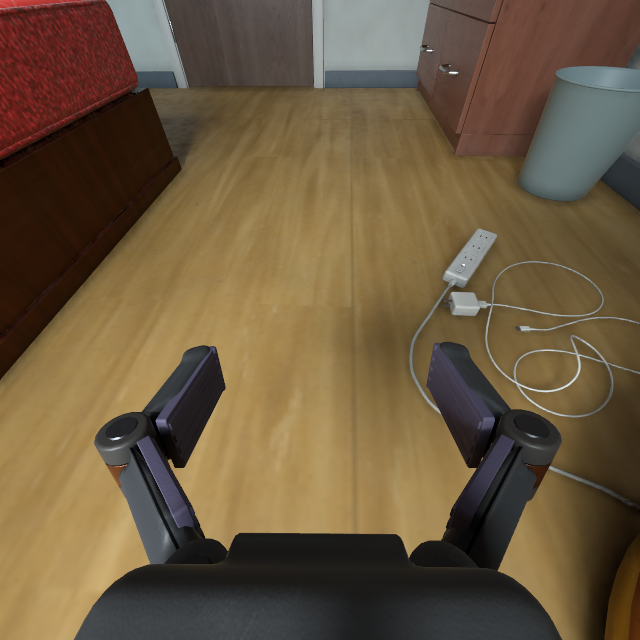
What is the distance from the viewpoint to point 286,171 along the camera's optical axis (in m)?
1.011

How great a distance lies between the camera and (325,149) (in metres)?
1.135

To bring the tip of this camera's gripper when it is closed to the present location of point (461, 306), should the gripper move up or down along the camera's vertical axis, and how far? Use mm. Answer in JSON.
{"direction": "up", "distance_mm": 47}

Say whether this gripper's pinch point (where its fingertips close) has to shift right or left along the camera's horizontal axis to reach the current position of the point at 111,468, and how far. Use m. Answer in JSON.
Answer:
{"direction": "left", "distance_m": 0.064}

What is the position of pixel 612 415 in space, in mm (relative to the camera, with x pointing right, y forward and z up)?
(448, 442, -146)

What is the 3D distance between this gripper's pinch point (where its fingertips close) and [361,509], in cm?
32.6

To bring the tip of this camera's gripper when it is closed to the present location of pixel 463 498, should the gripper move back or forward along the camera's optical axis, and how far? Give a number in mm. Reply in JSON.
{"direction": "back", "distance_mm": 67}

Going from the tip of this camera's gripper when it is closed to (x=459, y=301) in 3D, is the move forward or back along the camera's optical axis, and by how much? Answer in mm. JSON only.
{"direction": "forward", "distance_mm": 428}

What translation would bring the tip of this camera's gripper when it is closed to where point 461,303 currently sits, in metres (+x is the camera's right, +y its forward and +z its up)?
(0.272, 0.424, 0.053)

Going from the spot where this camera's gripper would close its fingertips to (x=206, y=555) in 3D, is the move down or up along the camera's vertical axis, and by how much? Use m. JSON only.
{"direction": "down", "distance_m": 0.027}

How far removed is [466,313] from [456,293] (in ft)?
0.145

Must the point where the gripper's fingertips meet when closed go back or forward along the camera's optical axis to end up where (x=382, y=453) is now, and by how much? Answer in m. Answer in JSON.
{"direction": "forward", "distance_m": 0.277}

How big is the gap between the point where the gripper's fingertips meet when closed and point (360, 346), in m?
0.403

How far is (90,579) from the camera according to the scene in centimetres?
32.9

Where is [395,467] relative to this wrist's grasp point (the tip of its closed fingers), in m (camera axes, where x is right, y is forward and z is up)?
(0.103, 0.265, -0.183)

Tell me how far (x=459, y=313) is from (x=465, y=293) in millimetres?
45

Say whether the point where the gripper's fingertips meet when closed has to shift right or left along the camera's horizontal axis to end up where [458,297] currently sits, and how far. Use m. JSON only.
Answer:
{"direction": "right", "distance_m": 0.271}

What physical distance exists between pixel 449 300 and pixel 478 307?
53 millimetres

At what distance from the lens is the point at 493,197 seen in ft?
2.869

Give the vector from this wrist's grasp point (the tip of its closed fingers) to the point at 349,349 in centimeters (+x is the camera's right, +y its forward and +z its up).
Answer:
(5.2, 39.2, -3.3)
